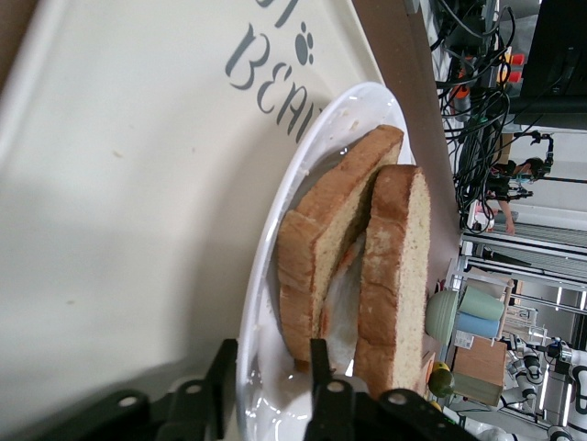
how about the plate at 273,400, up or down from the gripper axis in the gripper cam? down
